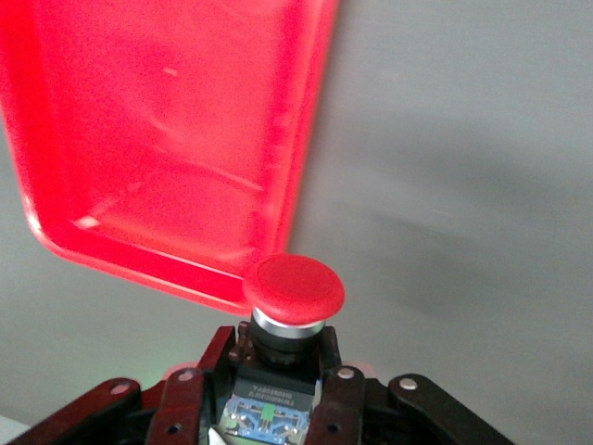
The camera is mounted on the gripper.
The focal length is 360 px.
- To reach the red tray near 159,116, which way would the red-capped button near 295,289 need to slide across the image, right or left?
= left
- Looking from the red-capped button near 295,289 in the image, is the red tray near 159,116 up or down?
= up
- hey, quick one: if someone slid the red tray near 159,116 over to the red-capped button near 295,289, would it be getting closer to the camera or farther from it?
= closer
- Does the red-capped button near 295,289 have a width smaller than 20 millimetres? Write 1 for yes and 0 for no.
= 0
